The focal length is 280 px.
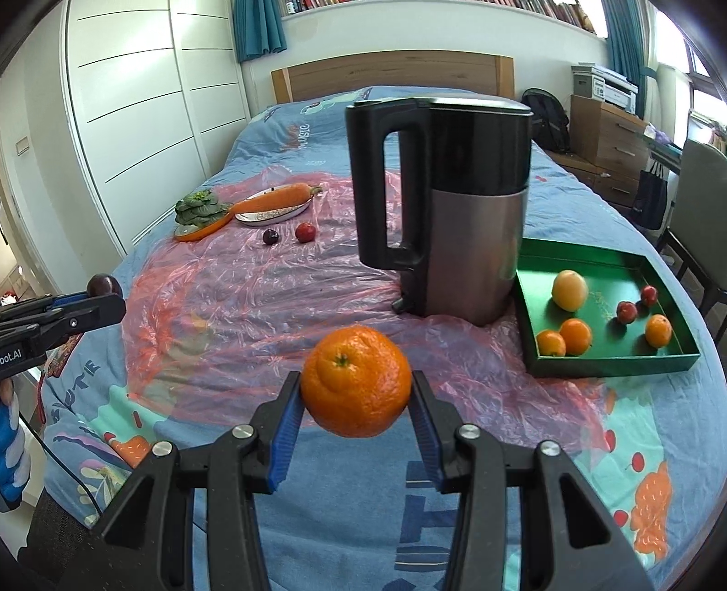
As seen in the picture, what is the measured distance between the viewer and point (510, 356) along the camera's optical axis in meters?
0.25

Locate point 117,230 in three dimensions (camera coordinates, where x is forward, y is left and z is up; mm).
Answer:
(812, 1012, 282)

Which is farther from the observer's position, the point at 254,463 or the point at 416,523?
the point at 416,523

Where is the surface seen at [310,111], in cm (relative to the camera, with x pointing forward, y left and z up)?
(115.5, 25.0, 90.6)

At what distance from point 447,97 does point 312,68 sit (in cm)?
182.4

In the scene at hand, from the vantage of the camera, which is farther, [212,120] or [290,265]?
[212,120]

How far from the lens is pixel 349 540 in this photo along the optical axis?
0.15 m

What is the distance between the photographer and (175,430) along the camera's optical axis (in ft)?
0.73

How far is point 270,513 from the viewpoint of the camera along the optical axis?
0.17 m

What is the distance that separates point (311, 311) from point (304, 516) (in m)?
0.23

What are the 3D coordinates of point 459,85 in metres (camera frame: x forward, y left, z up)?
(1.287, -0.591, 1.277)

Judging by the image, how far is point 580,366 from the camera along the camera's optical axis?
0.693ft

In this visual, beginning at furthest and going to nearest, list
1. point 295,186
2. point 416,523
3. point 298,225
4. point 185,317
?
1. point 295,186
2. point 298,225
3. point 185,317
4. point 416,523

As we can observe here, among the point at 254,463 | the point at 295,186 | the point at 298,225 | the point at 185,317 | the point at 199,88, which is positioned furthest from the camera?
the point at 199,88

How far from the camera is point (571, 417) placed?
18.4cm

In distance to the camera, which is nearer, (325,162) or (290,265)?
(290,265)

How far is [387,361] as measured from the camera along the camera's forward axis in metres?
0.10

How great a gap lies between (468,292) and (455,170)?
12.7 centimetres

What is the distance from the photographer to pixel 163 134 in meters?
0.95

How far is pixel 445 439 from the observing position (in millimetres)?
73

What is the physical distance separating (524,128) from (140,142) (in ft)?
4.68

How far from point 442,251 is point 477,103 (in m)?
0.14

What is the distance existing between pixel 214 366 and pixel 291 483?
0.552 ft
